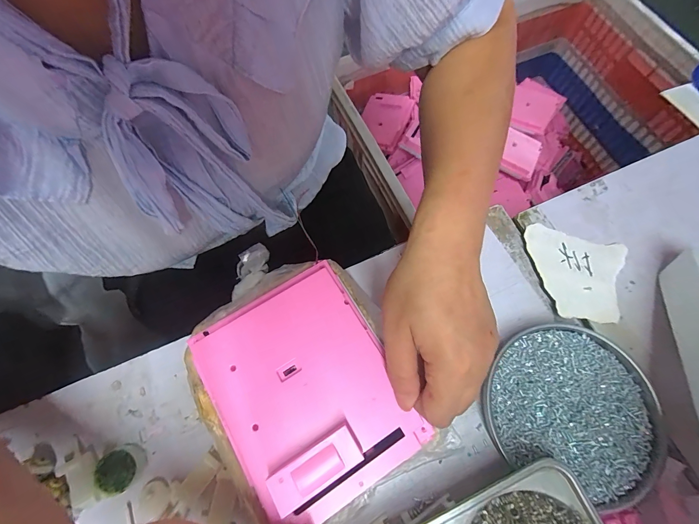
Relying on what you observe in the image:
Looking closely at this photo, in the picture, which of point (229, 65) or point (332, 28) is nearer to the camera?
point (229, 65)

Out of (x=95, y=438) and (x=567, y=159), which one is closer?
(x=95, y=438)

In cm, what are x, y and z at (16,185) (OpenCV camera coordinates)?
(-19.0, -4.4, 18.6)

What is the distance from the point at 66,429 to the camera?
0.284 meters

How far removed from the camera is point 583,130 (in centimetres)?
106.8

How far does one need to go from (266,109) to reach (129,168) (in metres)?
0.097

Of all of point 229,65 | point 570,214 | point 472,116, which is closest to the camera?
point 229,65

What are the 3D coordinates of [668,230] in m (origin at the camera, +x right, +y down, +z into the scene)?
(0.340, -0.034, 0.349)

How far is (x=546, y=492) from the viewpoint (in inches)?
9.19

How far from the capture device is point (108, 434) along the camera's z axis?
0.932ft

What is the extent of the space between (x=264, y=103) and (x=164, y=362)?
9.65 inches

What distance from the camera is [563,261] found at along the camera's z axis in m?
0.327

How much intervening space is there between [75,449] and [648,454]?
0.467 meters

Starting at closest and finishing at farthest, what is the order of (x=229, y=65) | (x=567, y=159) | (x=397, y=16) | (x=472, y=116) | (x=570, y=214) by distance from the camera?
(x=229, y=65) < (x=397, y=16) < (x=472, y=116) < (x=570, y=214) < (x=567, y=159)

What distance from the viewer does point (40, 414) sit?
28.9 centimetres

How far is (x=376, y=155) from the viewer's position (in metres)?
0.685

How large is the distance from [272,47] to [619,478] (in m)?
0.398

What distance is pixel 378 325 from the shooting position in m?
0.275

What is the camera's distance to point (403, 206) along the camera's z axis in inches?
25.45

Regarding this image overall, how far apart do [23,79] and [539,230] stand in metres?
0.397

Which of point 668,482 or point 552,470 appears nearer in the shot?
point 552,470

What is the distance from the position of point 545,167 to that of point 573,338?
67.4cm

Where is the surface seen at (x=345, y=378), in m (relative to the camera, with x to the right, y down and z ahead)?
(-0.003, 0.086, 0.242)
